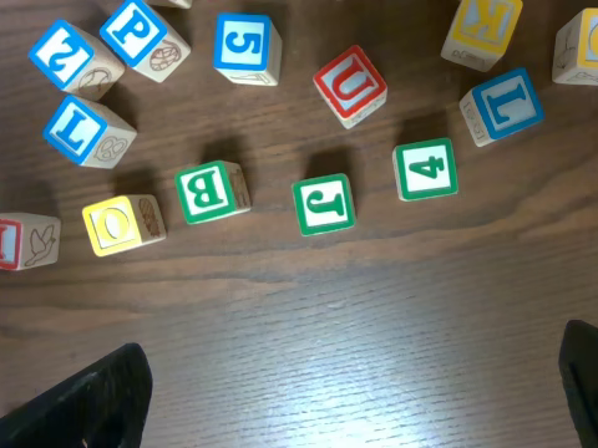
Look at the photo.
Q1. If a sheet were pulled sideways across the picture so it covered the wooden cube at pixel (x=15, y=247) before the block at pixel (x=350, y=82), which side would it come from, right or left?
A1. left

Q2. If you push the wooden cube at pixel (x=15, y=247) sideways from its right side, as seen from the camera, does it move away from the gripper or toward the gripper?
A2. away from the gripper

